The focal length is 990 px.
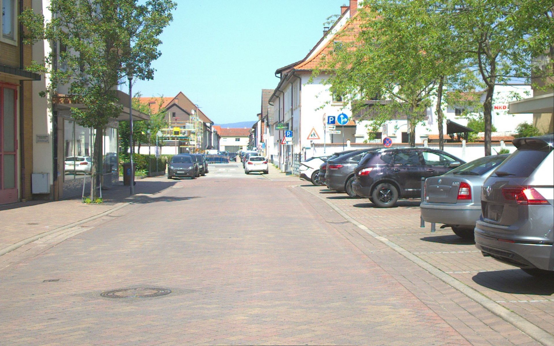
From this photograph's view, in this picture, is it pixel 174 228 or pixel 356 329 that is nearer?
pixel 356 329

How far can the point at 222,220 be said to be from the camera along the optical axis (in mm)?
22749

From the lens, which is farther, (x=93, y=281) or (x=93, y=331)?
(x=93, y=281)

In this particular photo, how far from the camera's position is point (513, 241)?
972 centimetres

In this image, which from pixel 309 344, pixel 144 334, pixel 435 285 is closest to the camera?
pixel 309 344

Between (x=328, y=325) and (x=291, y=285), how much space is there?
9.76ft

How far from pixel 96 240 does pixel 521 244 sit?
9784mm

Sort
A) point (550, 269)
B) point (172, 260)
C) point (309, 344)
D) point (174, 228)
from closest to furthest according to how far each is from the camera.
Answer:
1. point (309, 344)
2. point (550, 269)
3. point (172, 260)
4. point (174, 228)

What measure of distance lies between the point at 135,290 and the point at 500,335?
187 inches

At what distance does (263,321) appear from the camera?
8.96m

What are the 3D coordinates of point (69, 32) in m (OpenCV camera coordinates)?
(-6.12, -4.06, 29.44)

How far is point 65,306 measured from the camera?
1027cm

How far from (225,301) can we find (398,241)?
7.34 meters

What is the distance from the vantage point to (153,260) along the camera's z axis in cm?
1429

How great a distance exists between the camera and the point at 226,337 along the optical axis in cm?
819

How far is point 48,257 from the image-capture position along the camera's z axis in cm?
1534

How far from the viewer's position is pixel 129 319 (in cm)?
928

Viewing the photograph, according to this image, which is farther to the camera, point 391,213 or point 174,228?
point 391,213

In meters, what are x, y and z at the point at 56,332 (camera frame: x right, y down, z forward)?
(-1.93, 1.43, 8.72)

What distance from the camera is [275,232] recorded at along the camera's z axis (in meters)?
19.1

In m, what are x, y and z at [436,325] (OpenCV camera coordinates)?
(1.39, 1.34, 8.55)

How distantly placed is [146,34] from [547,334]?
23663 mm

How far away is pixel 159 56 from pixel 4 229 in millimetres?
10881
